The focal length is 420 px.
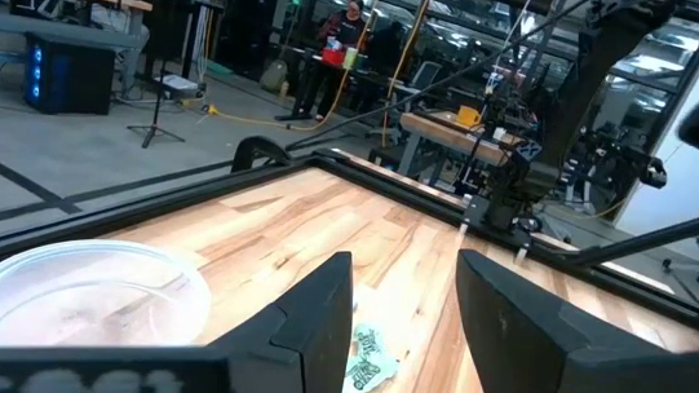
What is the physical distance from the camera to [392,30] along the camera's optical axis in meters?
4.37

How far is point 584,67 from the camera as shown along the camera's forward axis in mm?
604

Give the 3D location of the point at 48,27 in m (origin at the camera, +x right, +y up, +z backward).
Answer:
(-2.065, 1.159, -2.959)

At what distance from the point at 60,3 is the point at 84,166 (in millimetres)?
1492

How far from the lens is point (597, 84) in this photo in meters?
0.61

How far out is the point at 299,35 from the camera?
459.8 cm

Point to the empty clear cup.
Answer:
(78, 292)

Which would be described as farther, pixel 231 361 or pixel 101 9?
pixel 101 9

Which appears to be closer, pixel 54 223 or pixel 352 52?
pixel 54 223

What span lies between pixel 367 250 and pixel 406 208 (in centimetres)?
23.3

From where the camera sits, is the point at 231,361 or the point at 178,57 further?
the point at 178,57

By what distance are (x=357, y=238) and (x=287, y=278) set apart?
165 mm

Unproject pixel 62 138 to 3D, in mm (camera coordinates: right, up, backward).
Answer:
(-1842, 370, -2768)

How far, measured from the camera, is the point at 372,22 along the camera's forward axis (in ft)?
14.38

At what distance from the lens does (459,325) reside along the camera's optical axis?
1.469 feet

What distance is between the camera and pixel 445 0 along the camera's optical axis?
4.39 meters

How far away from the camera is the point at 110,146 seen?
2.88m

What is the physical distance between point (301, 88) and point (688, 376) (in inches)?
186.99
